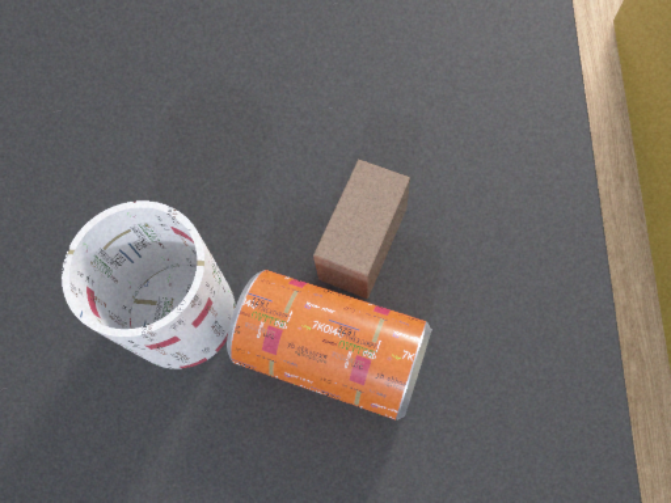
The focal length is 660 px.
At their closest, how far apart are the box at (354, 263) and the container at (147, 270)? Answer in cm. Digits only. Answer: 6.3
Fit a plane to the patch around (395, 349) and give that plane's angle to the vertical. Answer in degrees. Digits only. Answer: 85
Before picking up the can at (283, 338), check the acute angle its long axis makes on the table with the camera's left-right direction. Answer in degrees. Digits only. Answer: 19
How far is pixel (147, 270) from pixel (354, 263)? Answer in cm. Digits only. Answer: 15.6
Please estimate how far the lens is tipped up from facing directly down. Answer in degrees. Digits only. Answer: 21
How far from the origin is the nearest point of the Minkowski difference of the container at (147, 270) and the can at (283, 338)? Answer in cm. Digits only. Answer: 1.3
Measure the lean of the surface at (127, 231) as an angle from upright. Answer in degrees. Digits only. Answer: 1
